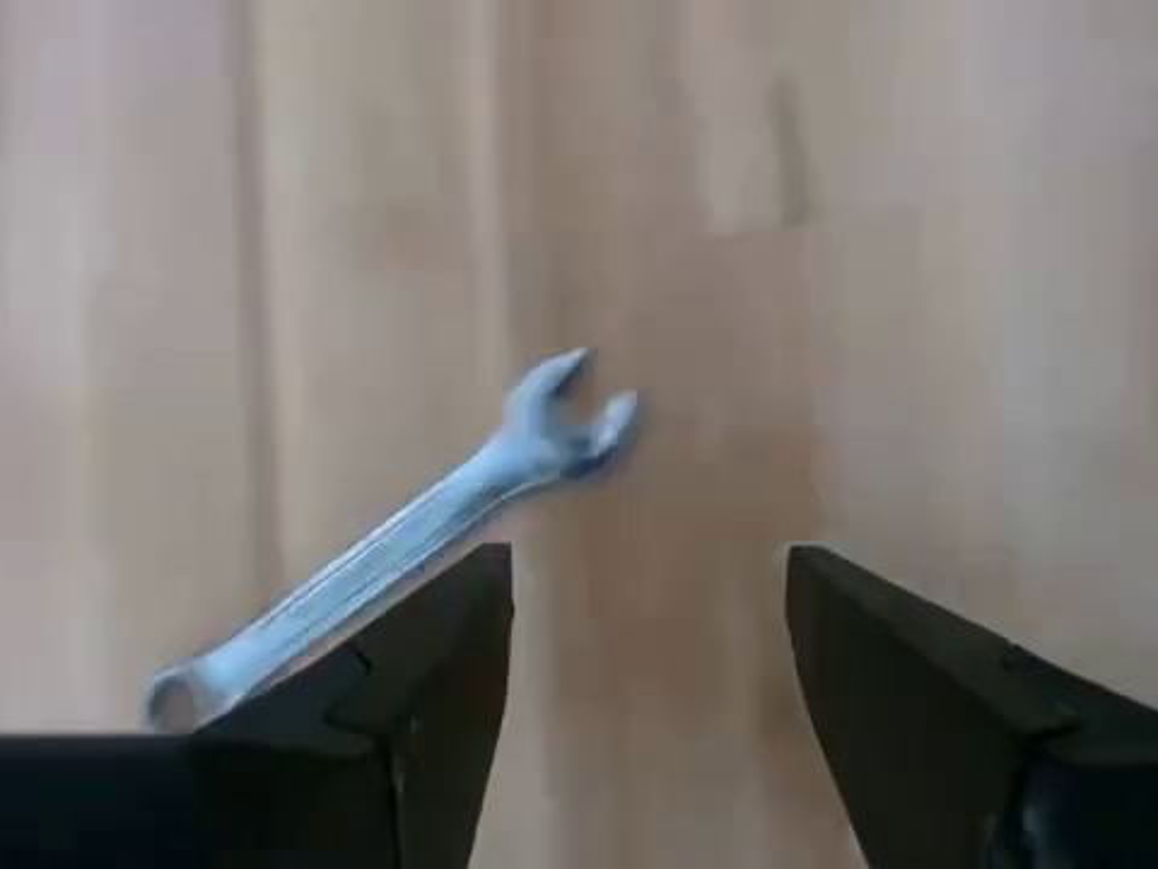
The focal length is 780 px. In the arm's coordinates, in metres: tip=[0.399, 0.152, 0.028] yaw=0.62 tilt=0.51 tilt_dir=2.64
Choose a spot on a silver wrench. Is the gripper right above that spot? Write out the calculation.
Silver wrench: at (399, 537)
Going straight down, the gripper lands at: (681, 559)
Error right in the image ≈ -0.053 m
Error up in the image ≈ 0.003 m
Image right, in the arm's axes = (cos(yaw), sin(yaw)) = (cos(0.62), sin(0.62)) = (0.814, 0.581)
Image up, in the arm's axes = (-sin(yaw), cos(yaw)) = (-0.581, 0.814)
Move = error right * image right + error up * image up = -0.053 * (0.814, 0.581) + 0.003 * (-0.581, 0.814) = (-0.045, -0.028) m
Target = tip + move = (0.399, 0.152) + (-0.045, -0.028) = (0.354, 0.124) m
Distance to move = sqrt((-0.045)^2 + (-0.028)^2) = 0.053 m
Lined up (within 0.02 m)? 0.053 >= 0.02, so no
